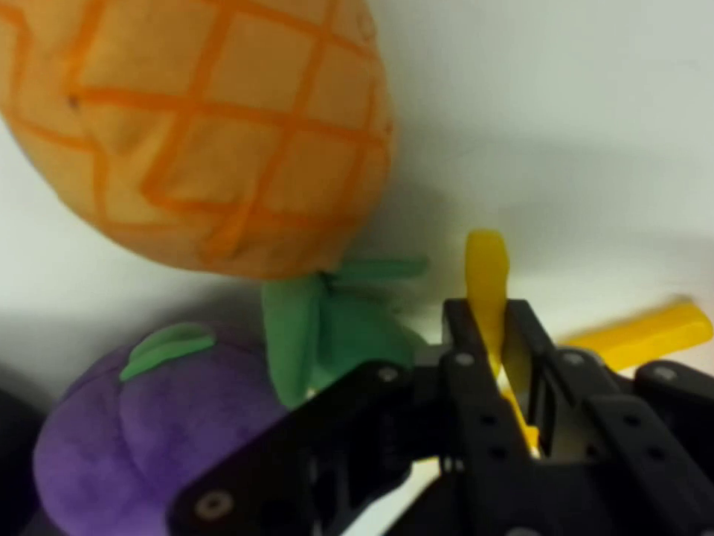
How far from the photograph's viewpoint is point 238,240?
4.60 inches

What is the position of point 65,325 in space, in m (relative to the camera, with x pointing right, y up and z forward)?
(-0.110, -0.022, 0.212)

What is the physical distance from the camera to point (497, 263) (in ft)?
0.55

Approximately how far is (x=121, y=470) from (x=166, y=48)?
0.392 ft

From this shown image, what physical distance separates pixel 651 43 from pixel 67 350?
230 mm

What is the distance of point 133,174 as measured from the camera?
104 mm

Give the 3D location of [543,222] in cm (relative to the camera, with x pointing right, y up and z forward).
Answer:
(6.3, 1.5, 18.3)

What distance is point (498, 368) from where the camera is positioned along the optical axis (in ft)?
0.55

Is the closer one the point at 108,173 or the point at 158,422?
the point at 108,173

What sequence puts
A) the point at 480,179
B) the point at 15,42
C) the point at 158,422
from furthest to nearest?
the point at 480,179 > the point at 158,422 > the point at 15,42

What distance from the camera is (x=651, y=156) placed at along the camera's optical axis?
172 mm

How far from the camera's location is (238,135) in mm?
106

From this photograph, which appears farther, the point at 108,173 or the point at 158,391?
the point at 158,391

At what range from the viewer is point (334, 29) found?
116 millimetres

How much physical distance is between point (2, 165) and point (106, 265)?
1.79 inches

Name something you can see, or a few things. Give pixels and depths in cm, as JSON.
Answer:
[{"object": "plush pineapple", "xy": [200, 126], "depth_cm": 10.3}, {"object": "purple plush", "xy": [156, 432], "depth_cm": 15.8}, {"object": "yellow fry", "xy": [486, 264], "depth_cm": 16.6}]

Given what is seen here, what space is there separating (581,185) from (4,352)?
0.729 feet

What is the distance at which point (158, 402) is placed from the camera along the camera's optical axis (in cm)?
16.0
